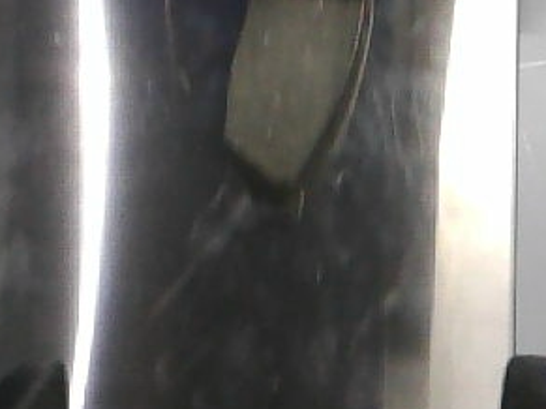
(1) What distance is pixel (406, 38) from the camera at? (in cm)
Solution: 26.3 cm
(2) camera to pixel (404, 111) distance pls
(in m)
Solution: 0.259 m
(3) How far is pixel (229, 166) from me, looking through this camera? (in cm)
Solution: 26.3 cm
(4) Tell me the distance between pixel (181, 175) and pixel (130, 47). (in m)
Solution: 0.042 m
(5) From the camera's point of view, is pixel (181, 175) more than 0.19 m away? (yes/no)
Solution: Yes
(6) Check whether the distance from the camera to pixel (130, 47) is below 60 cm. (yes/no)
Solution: Yes
